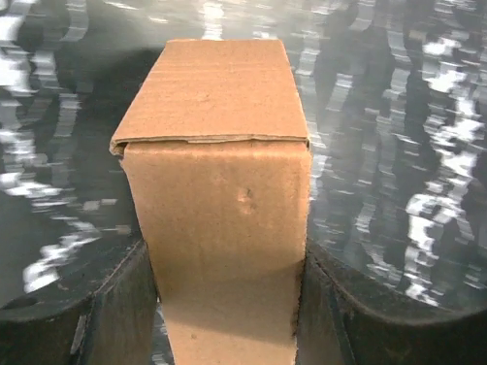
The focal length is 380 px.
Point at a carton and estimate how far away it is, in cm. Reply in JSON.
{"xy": [211, 141], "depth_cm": 9.8}
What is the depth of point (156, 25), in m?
0.229
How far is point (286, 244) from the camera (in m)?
0.115
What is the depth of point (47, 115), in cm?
23.0
